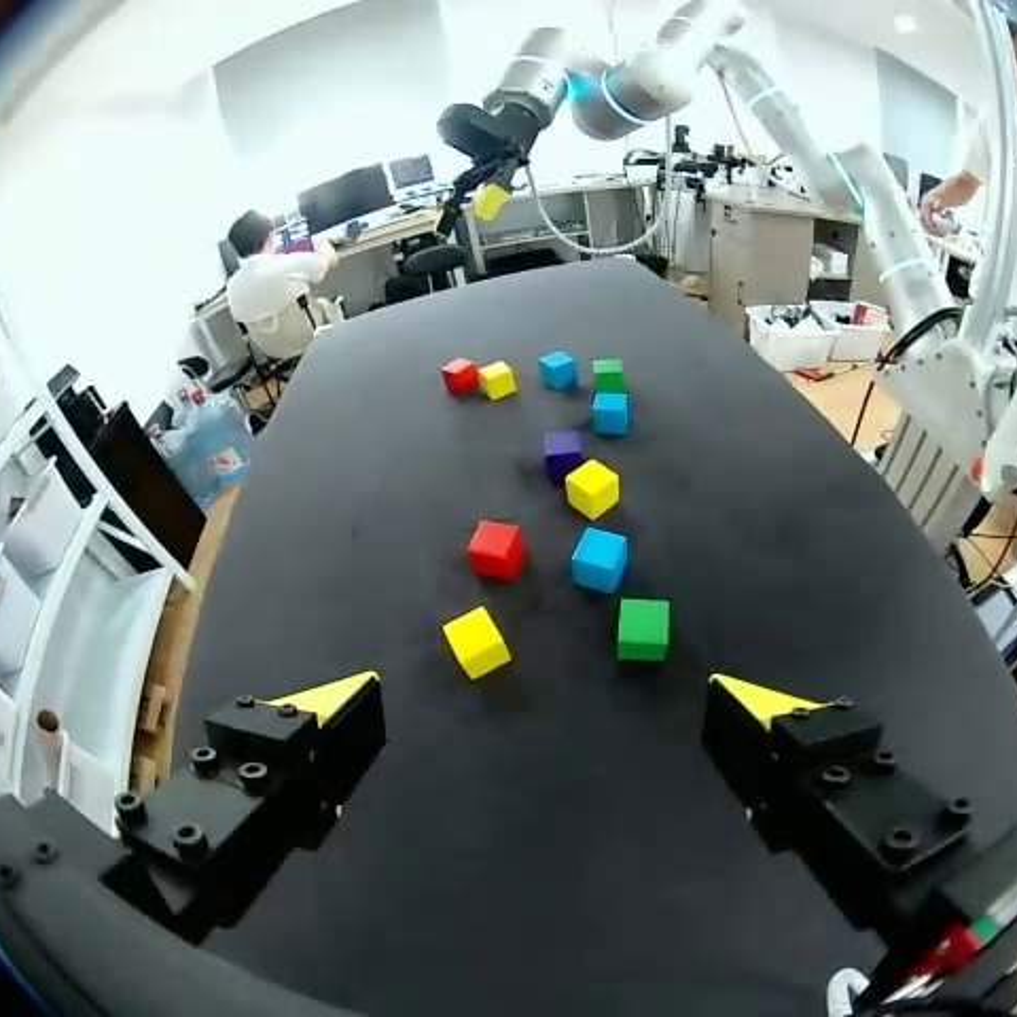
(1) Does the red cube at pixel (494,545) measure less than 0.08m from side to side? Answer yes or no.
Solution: yes
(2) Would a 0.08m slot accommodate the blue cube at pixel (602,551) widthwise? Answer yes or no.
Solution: yes
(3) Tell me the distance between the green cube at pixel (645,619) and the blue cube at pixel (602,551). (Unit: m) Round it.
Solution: They're about 0.06m apart.
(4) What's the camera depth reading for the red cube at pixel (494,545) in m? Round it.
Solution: Depth: 0.32m.
